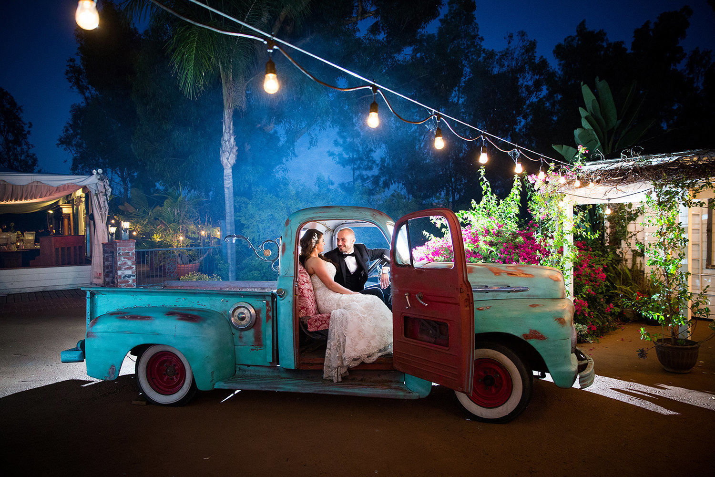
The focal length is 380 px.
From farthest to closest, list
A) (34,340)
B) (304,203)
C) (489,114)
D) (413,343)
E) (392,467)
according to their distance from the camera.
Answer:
(489,114) → (304,203) → (34,340) → (413,343) → (392,467)

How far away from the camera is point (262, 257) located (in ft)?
16.4

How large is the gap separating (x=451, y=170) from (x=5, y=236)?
19.9m

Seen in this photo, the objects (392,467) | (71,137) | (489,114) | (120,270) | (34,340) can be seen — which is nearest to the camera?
(392,467)

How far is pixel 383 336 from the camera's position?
405 cm

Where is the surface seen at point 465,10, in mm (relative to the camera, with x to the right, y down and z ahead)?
(5439, -11490, 19328)

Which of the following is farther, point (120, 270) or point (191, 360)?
point (120, 270)

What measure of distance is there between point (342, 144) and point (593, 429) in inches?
820

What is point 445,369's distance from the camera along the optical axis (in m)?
3.30

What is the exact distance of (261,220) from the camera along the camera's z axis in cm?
1484

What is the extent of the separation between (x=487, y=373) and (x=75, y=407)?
14.6 feet

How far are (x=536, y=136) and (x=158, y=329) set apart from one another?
756 inches

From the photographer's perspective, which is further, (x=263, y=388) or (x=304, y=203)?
(x=304, y=203)

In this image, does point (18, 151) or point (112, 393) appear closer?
point (112, 393)

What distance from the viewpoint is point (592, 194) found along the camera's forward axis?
6863 millimetres

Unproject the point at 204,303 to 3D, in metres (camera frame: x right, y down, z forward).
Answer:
(-1.69, 0.71, 4.23)

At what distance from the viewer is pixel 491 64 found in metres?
20.2

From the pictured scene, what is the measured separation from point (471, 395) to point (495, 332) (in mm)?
657

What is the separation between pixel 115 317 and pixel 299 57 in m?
13.9

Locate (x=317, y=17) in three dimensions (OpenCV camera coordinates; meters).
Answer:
(-1.55, -8.49, 14.75)

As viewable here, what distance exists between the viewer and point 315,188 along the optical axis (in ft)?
57.2

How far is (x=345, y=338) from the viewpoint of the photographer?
3910mm

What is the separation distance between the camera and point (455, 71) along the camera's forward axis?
1942 cm
